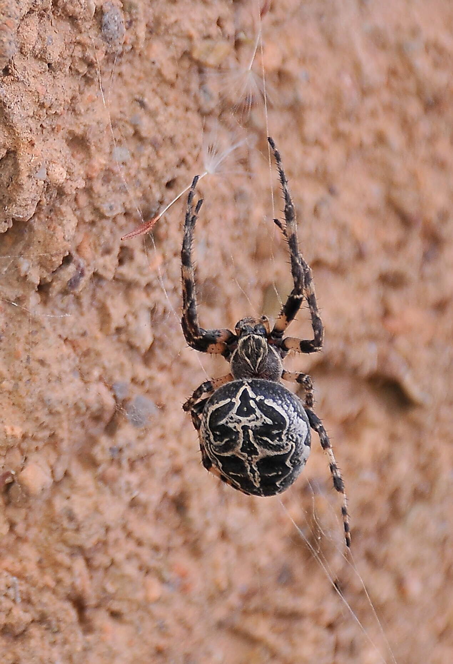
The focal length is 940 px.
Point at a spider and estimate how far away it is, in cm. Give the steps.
Location: (253, 386)
Opposite edges: (267, 492), (270, 141)
Size in the image = √((270 - 267)² + (492 - 141)²) = 351 px
Actual size ≈ 3.1 cm
Depth = focal length × actual size / size in the image = 940 × 3.1 / 351 = 8.3 cm
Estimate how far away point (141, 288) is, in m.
0.089
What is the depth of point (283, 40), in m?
0.098
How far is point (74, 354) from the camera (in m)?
0.085
